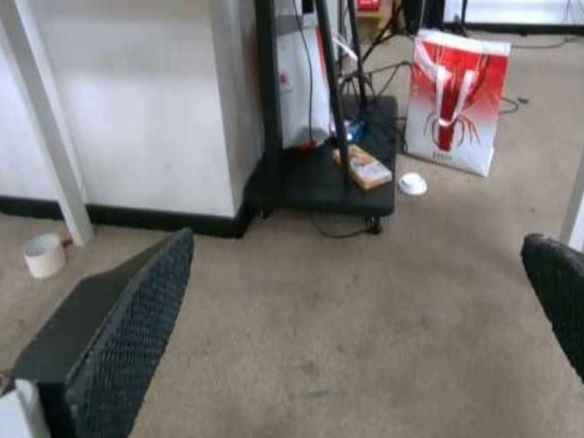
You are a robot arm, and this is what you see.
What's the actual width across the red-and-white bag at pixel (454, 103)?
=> 0.28 m
